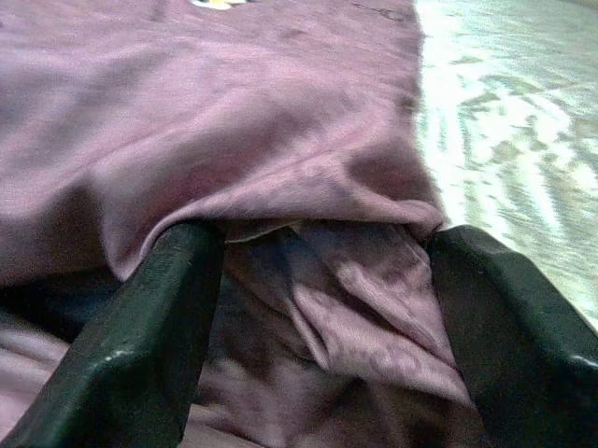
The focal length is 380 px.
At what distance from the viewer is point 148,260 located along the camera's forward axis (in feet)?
0.24

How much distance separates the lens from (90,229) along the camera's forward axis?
0.10 meters

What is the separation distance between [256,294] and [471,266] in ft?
0.18

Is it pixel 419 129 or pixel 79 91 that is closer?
pixel 79 91

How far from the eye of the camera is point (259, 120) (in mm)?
95

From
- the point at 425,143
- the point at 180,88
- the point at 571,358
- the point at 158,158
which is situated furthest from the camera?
the point at 425,143

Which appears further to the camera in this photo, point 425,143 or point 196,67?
point 425,143

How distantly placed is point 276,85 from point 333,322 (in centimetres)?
6.3

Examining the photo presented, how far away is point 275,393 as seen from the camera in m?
0.10

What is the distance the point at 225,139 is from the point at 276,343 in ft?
0.19

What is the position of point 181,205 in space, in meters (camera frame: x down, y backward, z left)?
(-0.004, -0.090, 0.027)

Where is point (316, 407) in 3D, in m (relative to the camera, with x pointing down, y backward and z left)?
(0.049, -0.100, -0.005)

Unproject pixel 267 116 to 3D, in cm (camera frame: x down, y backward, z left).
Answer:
(-2.6, -9.6, 0.8)

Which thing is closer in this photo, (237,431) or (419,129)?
(237,431)

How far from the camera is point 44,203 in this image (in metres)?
0.09

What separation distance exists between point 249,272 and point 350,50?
1.253ft

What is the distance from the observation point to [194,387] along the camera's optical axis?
0.07 meters

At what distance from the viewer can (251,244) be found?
9.8 cm

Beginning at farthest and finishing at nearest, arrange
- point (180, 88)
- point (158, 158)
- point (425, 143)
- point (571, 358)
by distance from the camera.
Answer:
point (425, 143), point (180, 88), point (158, 158), point (571, 358)

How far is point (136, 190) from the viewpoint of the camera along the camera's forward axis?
8.7 cm

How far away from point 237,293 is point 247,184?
34 mm

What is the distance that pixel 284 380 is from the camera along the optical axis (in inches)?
4.05

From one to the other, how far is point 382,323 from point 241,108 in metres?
0.06
